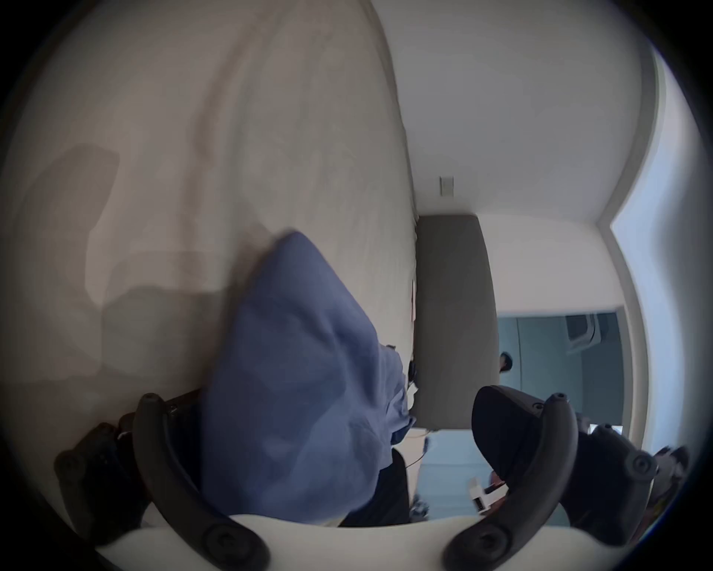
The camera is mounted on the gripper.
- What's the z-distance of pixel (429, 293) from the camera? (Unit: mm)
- About 1226 mm.
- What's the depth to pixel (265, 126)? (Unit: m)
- About 0.09 m.
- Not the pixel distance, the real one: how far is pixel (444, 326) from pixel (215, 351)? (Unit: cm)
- About 118 cm.
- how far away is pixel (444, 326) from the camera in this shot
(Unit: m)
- About 1.10 m.
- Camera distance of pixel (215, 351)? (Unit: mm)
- About 73 mm.
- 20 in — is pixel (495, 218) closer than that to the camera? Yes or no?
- No.
